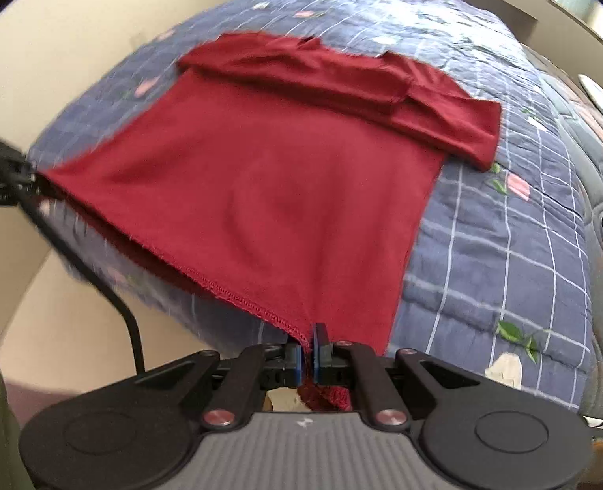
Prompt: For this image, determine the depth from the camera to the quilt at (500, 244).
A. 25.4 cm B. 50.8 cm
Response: A. 25.4 cm

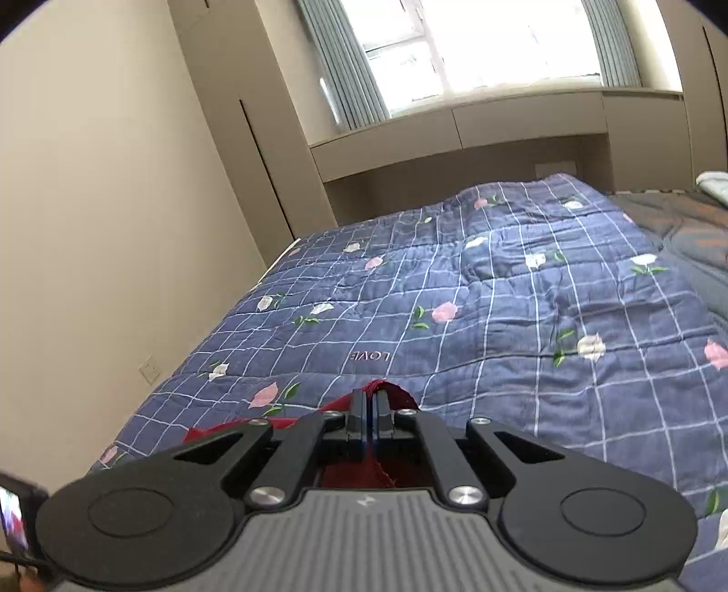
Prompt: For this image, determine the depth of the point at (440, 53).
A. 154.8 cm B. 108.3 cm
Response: A. 154.8 cm

